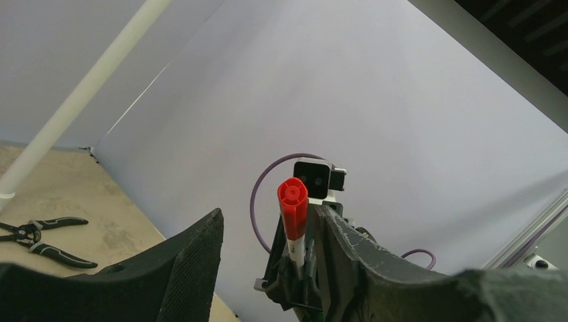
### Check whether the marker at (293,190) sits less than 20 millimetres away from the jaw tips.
nope

